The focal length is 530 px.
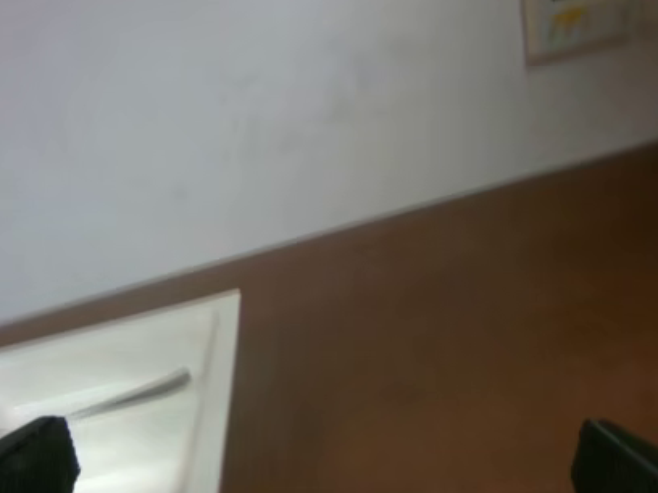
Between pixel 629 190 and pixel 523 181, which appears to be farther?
pixel 523 181

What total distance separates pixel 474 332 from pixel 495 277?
0.080 metres

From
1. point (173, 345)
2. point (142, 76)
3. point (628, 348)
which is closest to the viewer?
point (628, 348)

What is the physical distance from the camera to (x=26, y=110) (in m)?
0.535

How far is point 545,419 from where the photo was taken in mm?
317

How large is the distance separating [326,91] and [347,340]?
281 mm

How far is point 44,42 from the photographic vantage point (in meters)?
0.511

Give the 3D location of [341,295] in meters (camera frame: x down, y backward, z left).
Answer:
(0.047, -0.502, -0.011)

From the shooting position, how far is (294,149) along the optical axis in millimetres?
590

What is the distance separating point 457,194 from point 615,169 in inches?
7.10

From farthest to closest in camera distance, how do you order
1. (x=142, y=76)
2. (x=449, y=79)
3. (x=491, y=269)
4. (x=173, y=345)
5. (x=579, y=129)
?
(x=579, y=129), (x=449, y=79), (x=142, y=76), (x=491, y=269), (x=173, y=345)

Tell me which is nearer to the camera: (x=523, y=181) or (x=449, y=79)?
(x=449, y=79)

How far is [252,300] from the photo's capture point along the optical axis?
0.531 meters

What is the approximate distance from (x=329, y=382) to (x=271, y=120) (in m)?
0.309

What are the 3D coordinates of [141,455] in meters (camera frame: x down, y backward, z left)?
(0.141, -0.347, 0.126)

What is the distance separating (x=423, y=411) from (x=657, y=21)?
1.729 feet

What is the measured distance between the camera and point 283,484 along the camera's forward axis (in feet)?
1.039

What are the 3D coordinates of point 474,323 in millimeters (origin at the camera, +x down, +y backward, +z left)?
(61, -417, -116)

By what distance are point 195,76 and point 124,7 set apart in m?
0.091

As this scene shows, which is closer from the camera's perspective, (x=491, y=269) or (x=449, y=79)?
(x=491, y=269)

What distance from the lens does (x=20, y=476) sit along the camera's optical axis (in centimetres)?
7.8

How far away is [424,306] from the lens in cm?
45.3

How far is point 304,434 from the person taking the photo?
350mm
